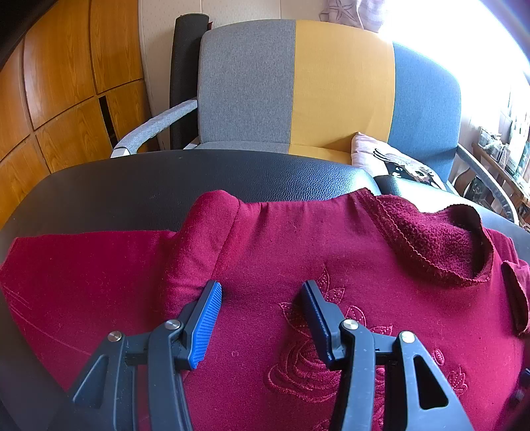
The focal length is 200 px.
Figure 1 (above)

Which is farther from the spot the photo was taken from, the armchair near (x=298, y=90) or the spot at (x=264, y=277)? The armchair near (x=298, y=90).
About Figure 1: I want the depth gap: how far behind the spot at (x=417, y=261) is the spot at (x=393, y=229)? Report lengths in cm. 2.1 centimetres.
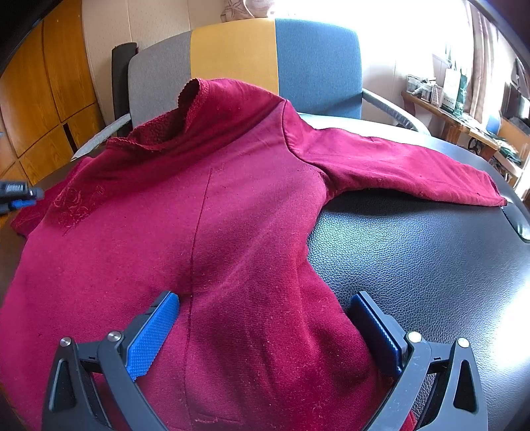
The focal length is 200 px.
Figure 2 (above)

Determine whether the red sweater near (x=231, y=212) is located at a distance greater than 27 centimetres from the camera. No.
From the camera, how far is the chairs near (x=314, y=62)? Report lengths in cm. 60.8 centimetres.
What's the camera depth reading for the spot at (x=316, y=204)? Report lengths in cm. 13.8 centimetres.
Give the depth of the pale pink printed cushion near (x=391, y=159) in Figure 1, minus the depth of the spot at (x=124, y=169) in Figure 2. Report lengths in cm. 37.8 centimetres.
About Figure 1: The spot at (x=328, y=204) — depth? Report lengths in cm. 15.7 centimetres.
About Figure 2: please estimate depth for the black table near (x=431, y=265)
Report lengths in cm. 11.7 centimetres.
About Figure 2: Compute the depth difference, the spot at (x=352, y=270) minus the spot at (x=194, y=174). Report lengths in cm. -5.8 centimetres.
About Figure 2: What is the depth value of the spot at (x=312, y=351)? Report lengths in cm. 8.1 centimetres.
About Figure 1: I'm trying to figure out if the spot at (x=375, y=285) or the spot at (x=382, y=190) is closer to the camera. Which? The spot at (x=375, y=285).
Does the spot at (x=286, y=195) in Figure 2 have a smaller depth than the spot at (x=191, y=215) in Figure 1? No.
